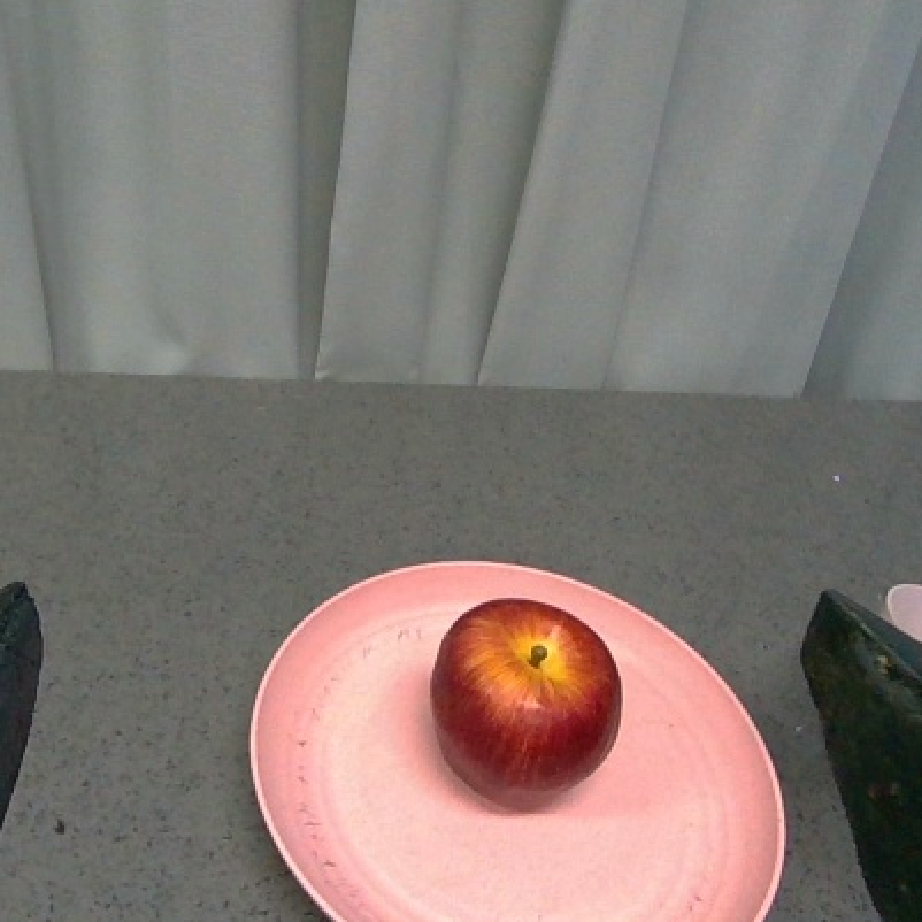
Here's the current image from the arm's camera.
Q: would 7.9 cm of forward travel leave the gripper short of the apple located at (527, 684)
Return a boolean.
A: true
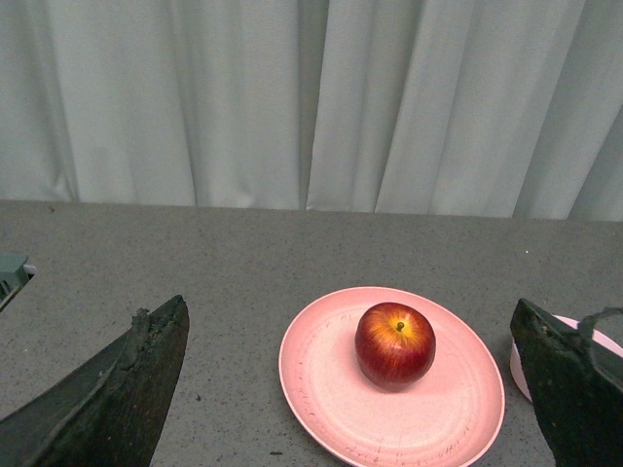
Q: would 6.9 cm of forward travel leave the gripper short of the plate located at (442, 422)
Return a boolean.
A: true
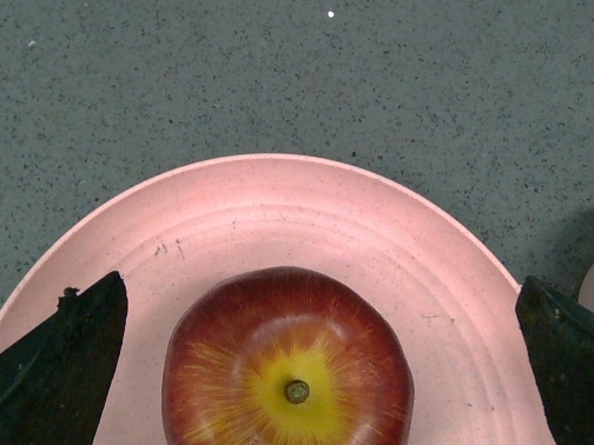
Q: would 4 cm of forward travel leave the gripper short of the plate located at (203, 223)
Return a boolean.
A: true
